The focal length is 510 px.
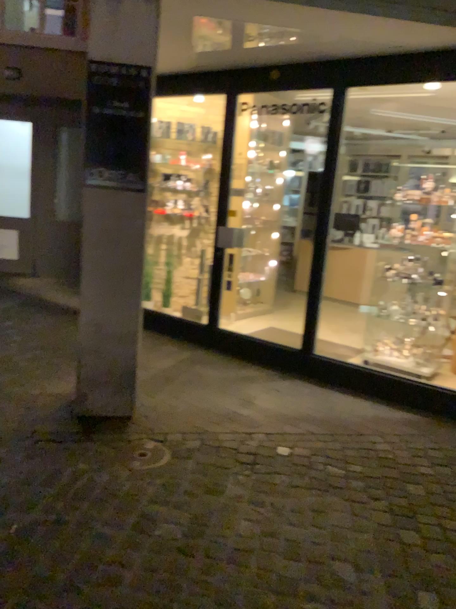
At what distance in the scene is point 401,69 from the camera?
348 cm

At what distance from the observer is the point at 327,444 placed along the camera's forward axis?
2.92 meters

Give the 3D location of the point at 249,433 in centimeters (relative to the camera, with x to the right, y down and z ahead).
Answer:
(13, 79, 299)

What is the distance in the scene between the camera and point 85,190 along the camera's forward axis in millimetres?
2854

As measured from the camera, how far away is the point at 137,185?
9.39 ft

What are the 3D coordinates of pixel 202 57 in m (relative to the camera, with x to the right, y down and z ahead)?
(-0.20, -1.86, 3.94)

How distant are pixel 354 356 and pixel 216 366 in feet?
3.64

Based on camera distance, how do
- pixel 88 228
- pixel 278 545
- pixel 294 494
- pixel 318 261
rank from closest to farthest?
1. pixel 278 545
2. pixel 294 494
3. pixel 88 228
4. pixel 318 261

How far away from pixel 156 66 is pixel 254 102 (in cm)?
86

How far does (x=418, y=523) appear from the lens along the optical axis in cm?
229

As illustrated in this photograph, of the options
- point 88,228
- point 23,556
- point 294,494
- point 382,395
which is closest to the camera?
point 23,556

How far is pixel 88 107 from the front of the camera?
9.10ft

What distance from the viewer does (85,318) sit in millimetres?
2994

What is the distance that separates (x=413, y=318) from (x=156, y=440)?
2603 millimetres

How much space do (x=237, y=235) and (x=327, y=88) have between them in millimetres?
1382

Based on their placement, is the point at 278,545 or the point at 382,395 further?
the point at 382,395

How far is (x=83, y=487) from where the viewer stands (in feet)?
7.61

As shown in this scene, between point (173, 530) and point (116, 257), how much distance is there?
151 cm

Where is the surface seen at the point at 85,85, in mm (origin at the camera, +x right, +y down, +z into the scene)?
(-768, -1149, 2762)

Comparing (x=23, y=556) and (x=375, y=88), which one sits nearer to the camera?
(x=23, y=556)

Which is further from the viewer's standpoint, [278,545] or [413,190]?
[413,190]

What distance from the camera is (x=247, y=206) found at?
4414mm

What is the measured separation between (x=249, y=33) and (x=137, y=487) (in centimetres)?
283
